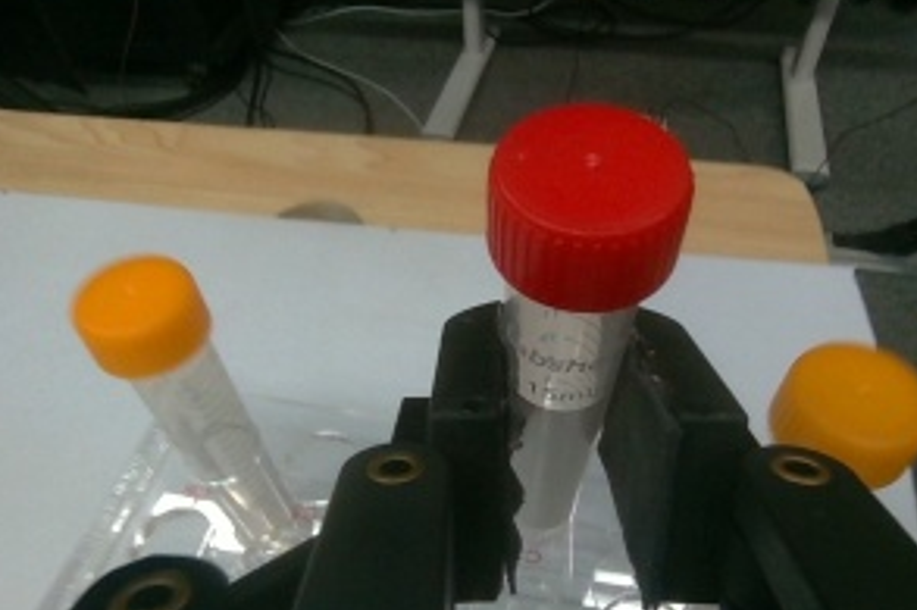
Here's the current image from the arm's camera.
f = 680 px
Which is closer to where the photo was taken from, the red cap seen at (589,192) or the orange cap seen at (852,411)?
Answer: red cap
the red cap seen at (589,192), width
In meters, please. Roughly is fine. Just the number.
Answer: 0.02
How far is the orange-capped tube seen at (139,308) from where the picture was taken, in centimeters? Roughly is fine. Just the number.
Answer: 11
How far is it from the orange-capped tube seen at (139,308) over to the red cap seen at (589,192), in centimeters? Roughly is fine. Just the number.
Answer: 9
